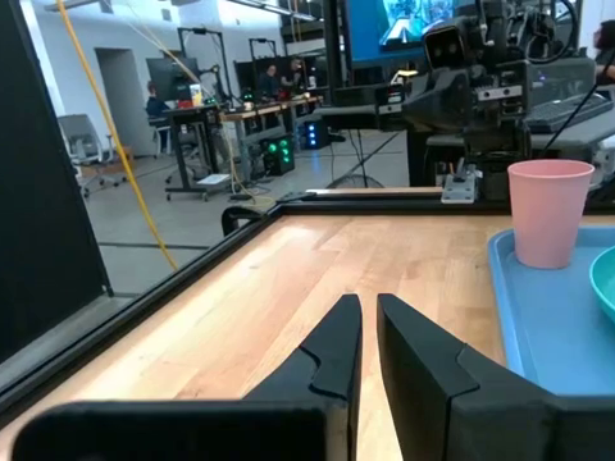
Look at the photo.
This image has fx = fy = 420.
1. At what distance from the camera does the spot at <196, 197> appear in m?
4.88 m
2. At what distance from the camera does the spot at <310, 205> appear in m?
0.76 m
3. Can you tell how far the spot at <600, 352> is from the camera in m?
0.31 m
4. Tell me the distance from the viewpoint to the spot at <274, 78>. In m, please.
4.63 m
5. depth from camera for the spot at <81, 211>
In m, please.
2.52 m
